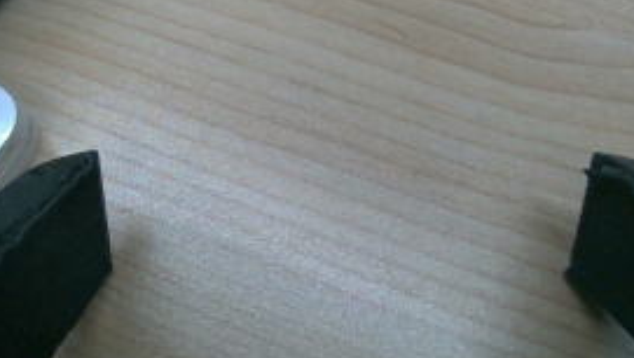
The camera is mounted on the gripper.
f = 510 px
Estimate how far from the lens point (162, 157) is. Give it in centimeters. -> 10.7 cm.
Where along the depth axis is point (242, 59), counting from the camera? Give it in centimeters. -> 11.8 cm.
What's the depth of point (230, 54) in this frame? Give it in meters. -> 0.118 m.
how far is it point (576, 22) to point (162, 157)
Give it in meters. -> 0.105 m.
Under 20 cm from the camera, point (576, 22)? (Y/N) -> Y.
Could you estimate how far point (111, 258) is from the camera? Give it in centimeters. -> 9.8 cm.
